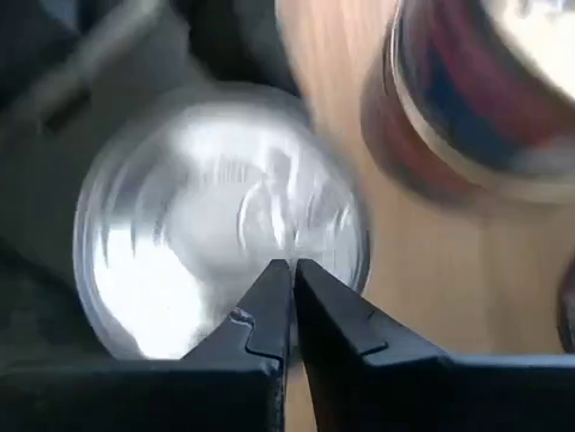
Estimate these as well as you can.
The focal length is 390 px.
Work out how far point (306,148) is from the camera's viewpoint. No need to be exact. Tell me briefly. -> From the lens, point (306,148) is about 118 millimeters away.
quick q: point (186,315) farther from cam than point (415,245)? Reply YES or NO. -> NO
From the camera, how far is point (109,59)? No need to be exact. Tell me briefly. -> Point (109,59) lies at roughly 117 millimeters from the camera.
Camera distance of point (271,66)? No need to be exact. Tell me briefly. -> In this image, the depth of point (271,66) is roughly 127 millimeters.
Estimate how far from the lens point (182,179) is. No need to be exact. Tell me briefly. -> The estimated depth of point (182,179) from the camera is 113 millimeters.
From the camera, how far is point (134,240)? No need to be exact. Tell me briefly. -> From the lens, point (134,240) is about 109 millimeters away.
